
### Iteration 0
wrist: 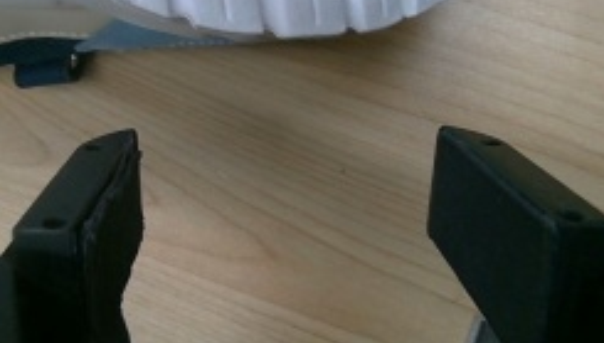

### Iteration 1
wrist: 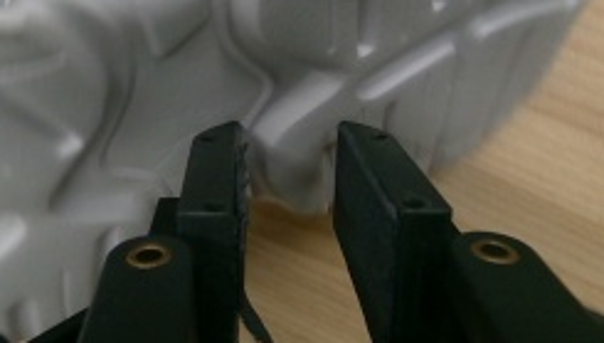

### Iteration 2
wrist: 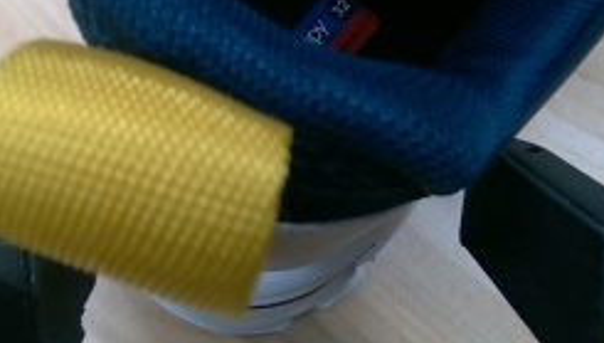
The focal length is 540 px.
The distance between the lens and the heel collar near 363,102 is 2.2 inches.
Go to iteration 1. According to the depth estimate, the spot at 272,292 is 6.2 inches from the camera.
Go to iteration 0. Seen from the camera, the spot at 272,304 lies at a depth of 6.3 inches.
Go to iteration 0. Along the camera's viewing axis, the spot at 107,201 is 3.0 inches out.
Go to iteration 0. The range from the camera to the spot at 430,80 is 6.4 inches.
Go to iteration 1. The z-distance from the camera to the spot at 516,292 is 2.6 inches.
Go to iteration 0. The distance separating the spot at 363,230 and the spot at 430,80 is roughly 1.9 inches.
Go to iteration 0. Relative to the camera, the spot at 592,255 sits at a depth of 2.9 inches.
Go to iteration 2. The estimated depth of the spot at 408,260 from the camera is 5.7 inches.
